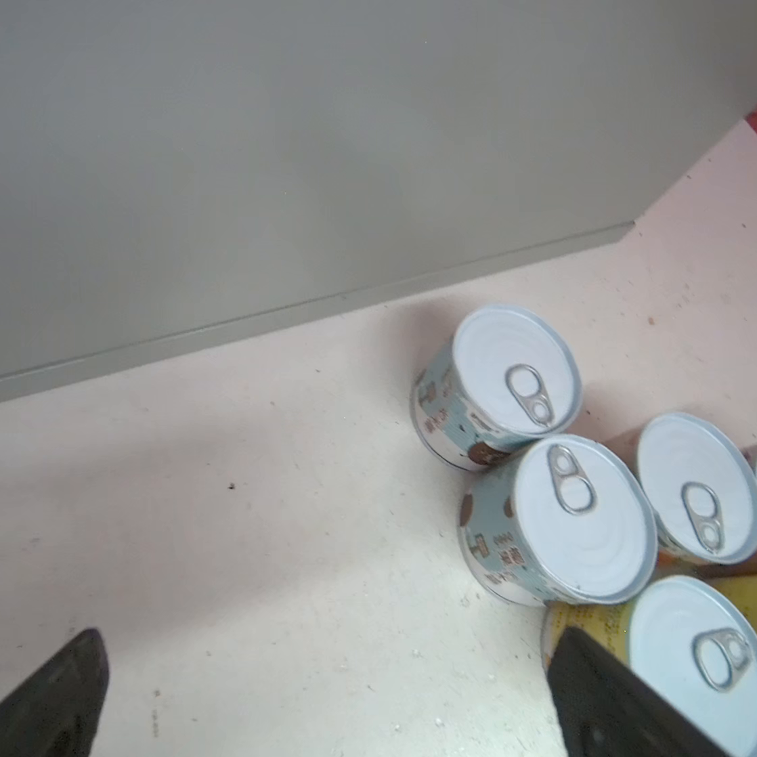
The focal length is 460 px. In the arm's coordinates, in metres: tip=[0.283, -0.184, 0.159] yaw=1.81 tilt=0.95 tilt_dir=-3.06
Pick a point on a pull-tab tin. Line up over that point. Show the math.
Pull-tab tin: at (565, 469)
Spot straight below the gripper: (259, 651)
Gap right in the picture ≈ 0.143 m
Gap up in the picture ≈ 0.076 m
Picture right, in the arm's axes = (cos(yaw), sin(yaw)) = (cos(1.81), sin(1.81)) = (-0.237, 0.972)
Picture up, in the arm's axes = (-sin(yaw), cos(yaw)) = (-0.972, -0.237)
Move = gap right × picture right + gap up × picture up = 0.143 × (-0.237, 0.972) + 0.076 × (-0.972, -0.237) = (-0.108, 0.121) m
New position = tip + move = (0.283, -0.184) + (-0.108, 0.121) = (0.175, -0.063) m
Length of the move = √((-0.108)² + 0.121²) = 0.162 m
Already lined up (within 0.02 m)? 0.162 ≥ 0.02, so no
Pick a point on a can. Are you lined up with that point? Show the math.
Can: at (498, 387)
Spot straight below the gripper: (259, 651)
Gap right in the picture ≈ 0.111 m
Gap up in the picture ≈ 0.115 m
Picture right, in the arm's axes = (cos(yaw), sin(yaw)) = (cos(1.81), sin(1.81)) = (-0.237, 0.972)
Picture up, in the arm's axes = (-sin(yaw), cos(yaw)) = (-0.972, -0.237)
Move = gap right × picture right + gap up × picture up = 0.111 × (-0.237, 0.972) + 0.115 × (-0.972, -0.237) = (-0.138, 0.081) m
New position = tip + move = (0.283, -0.184) + (-0.138, 0.081) = (0.145, -0.103) m
Length of the move = √((-0.138)² + 0.081²) = 0.160 m
Lined up (within 0.02 m)? 0.160 ≥ 0.02, so no
